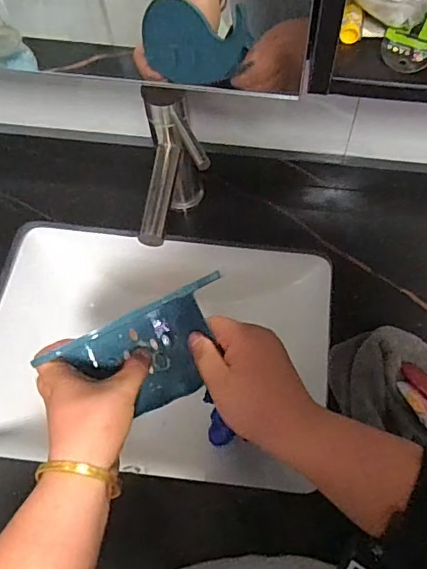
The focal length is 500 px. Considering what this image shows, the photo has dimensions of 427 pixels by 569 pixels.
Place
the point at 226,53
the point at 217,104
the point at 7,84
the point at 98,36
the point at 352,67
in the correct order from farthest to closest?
the point at 98,36
the point at 7,84
the point at 217,104
the point at 226,53
the point at 352,67

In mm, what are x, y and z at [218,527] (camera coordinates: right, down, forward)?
(6, 247, 532)

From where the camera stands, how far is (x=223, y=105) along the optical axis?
0.563m

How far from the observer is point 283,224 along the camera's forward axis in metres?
0.627

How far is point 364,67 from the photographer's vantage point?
0.343 metres

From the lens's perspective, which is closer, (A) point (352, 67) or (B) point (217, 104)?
(A) point (352, 67)

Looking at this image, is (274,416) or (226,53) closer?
(274,416)

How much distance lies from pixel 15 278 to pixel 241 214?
295mm

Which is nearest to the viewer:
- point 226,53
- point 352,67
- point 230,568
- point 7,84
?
point 352,67

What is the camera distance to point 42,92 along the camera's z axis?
0.627 meters

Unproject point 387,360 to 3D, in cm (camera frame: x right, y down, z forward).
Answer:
(17.8, 7.7, 50.4)

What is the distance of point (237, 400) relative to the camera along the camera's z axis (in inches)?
14.53

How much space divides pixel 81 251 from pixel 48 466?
0.383 m

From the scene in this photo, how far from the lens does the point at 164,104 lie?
19.03 inches

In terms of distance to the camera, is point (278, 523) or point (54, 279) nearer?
point (278, 523)

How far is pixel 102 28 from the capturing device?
48.33 inches

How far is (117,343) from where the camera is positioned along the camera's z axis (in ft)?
1.424

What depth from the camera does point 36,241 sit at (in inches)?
26.37

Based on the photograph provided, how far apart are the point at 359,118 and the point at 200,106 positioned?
0.181 metres

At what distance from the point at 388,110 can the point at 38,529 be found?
492 millimetres

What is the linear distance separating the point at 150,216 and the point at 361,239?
30.6 cm

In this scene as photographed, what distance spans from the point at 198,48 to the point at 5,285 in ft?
1.192

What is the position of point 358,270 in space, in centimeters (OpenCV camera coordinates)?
(17.2, -1.7, 58.2)
